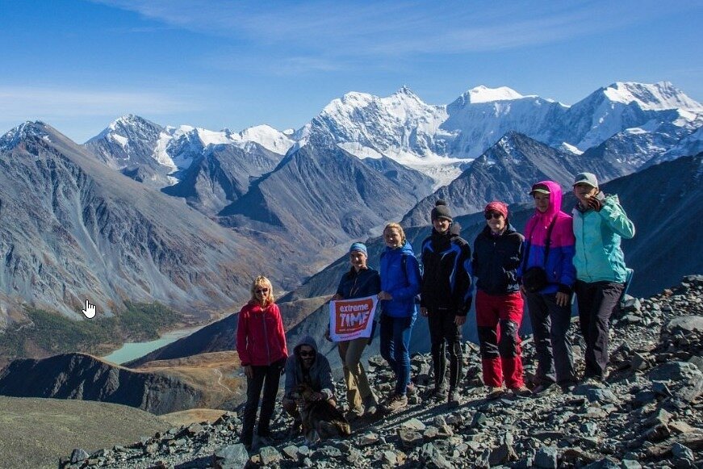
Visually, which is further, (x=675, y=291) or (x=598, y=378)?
(x=675, y=291)

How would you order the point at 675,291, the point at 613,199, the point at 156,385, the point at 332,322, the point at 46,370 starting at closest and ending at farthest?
the point at 613,199, the point at 332,322, the point at 675,291, the point at 156,385, the point at 46,370

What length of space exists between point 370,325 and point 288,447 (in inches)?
96.0

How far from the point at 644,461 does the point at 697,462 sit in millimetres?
441

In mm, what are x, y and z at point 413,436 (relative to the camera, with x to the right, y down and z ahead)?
(723, 2347, 7652)

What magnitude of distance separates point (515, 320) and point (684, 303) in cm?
797

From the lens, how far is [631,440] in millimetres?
6363

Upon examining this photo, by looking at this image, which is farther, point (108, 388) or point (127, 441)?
point (108, 388)

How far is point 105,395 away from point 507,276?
59.2 meters

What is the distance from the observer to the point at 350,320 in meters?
10.1

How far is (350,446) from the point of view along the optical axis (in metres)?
7.87

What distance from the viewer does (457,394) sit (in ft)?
30.7

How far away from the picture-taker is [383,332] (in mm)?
9883

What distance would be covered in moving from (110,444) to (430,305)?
14269 millimetres

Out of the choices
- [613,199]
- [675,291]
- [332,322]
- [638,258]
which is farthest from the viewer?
[638,258]

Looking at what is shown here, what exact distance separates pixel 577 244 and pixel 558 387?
1.93 m

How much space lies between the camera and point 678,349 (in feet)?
31.8

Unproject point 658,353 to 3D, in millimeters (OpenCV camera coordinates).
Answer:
(4545, 1770, 9750)

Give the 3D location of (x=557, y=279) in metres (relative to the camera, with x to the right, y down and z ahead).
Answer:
(2.75, 0.60, 8.78)

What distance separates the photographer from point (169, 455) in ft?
39.4

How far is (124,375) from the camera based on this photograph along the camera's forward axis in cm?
6219

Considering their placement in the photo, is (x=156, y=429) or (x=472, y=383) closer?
(x=472, y=383)

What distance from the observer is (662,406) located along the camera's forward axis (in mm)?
6918
